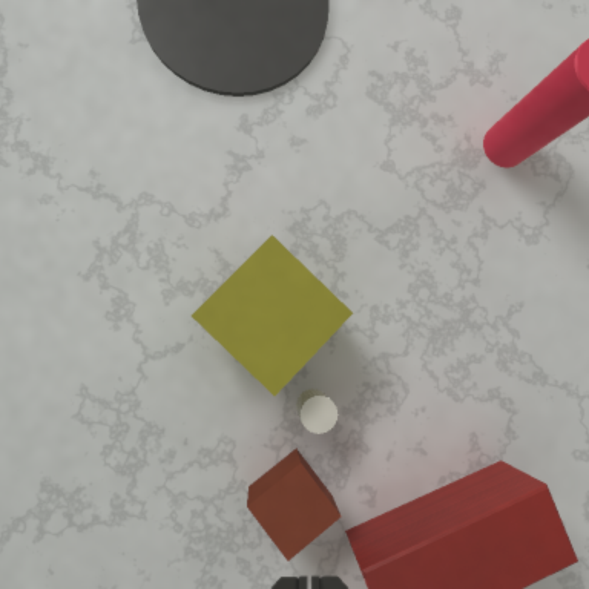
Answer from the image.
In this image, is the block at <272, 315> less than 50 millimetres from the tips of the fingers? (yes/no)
no
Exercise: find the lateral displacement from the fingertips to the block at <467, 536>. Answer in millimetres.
66 millimetres to the right
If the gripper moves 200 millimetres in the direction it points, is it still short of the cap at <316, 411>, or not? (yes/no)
no
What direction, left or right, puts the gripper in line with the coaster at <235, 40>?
left
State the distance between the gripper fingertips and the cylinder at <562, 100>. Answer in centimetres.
19.7 centimetres
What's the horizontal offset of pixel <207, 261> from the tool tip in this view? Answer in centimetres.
5.0 centimetres to the left
